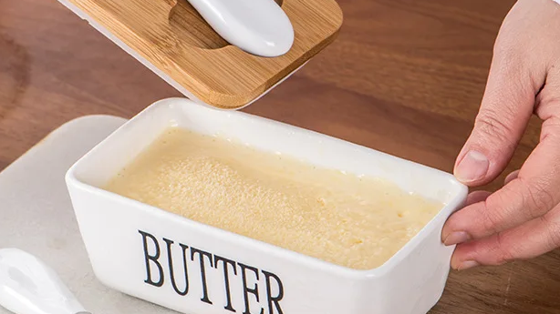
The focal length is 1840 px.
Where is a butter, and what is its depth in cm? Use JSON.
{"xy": [274, 198], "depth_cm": 73.3}
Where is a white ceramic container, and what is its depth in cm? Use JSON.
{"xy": [261, 266], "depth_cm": 69.4}
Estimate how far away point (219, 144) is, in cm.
76.8
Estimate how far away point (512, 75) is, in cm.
71.7
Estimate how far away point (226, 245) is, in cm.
69.5
